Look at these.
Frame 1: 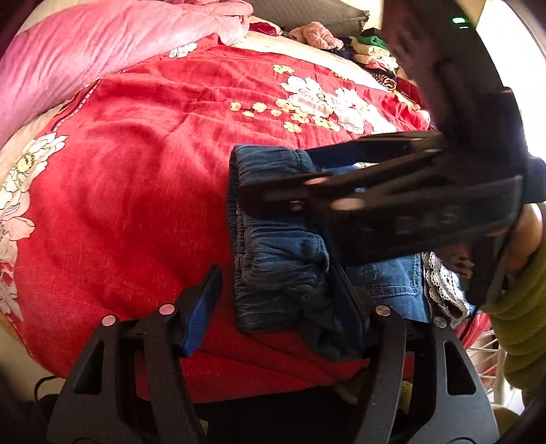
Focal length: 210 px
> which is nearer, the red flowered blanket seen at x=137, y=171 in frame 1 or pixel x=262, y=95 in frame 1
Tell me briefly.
It looks like the red flowered blanket seen at x=137, y=171 in frame 1 is nearer.
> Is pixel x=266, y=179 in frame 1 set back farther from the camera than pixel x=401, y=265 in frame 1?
no
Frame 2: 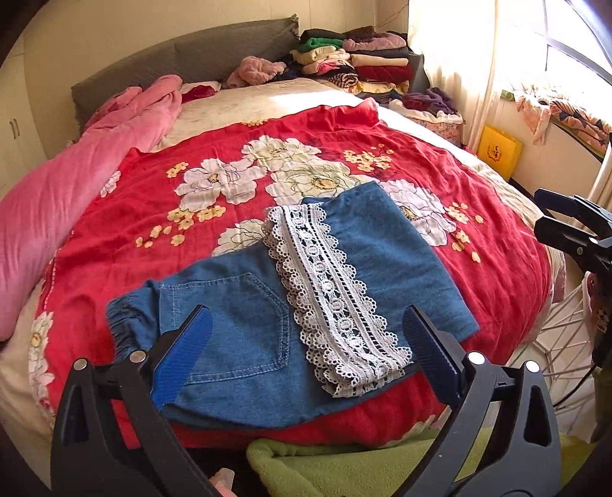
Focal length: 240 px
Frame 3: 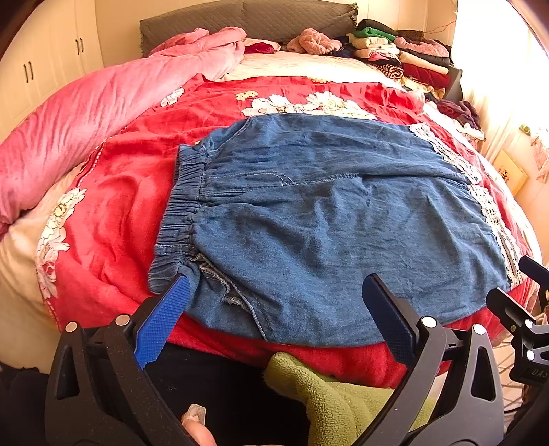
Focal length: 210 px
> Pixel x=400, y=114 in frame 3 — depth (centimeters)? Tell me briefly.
41.9 centimetres or so.
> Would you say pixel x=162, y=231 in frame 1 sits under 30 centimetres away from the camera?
yes
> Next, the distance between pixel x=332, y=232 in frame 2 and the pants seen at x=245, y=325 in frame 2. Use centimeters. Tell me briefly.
Just about 13.4 centimetres.
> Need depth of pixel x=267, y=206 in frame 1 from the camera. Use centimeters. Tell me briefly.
It's roughly 10.1 centimetres from the lens.
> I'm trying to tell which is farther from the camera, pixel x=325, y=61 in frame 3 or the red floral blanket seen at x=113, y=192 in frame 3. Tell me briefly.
That would be pixel x=325, y=61 in frame 3.
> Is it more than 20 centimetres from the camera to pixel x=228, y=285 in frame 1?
no
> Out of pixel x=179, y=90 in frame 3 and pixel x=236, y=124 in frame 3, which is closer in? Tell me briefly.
Should be pixel x=236, y=124 in frame 3.
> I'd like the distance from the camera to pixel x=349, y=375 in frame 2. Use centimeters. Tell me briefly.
15.0 centimetres, roughly.
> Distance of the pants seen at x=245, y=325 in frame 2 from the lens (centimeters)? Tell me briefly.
Looks like 19.6 centimetres.
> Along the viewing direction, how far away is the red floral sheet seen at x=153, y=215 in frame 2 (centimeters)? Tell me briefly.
Roughly 32.9 centimetres from the viewpoint.
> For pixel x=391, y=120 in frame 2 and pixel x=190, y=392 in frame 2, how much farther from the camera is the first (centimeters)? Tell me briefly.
Looks like 50.1 centimetres.
